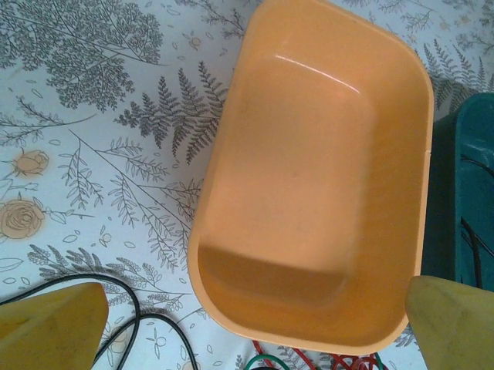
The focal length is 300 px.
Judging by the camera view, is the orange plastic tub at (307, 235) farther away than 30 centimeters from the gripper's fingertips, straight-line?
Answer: no
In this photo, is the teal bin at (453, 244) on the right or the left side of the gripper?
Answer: right
